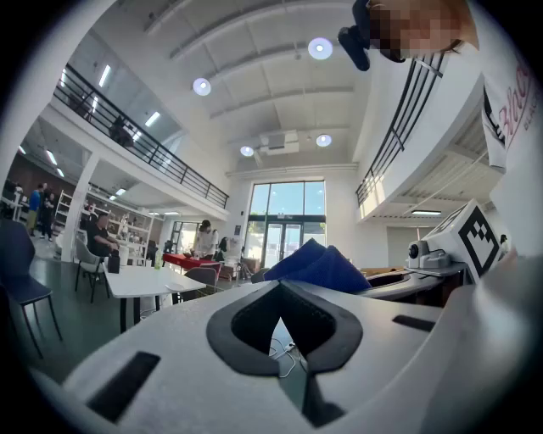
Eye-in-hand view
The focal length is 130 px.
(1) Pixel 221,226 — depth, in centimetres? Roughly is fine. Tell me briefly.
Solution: Pixel 221,226 has a depth from the camera of 597 centimetres.
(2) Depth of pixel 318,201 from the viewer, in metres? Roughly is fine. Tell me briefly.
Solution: In this image, the depth of pixel 318,201 is roughly 5.42 metres.
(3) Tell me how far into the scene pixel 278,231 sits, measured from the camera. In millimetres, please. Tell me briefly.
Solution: The camera sees pixel 278,231 at a depth of 5516 millimetres.
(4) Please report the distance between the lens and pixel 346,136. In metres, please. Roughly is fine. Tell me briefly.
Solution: Pixel 346,136 appears at a camera distance of 4.56 metres.
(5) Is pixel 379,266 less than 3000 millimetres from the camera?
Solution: no
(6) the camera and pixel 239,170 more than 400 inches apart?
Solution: no
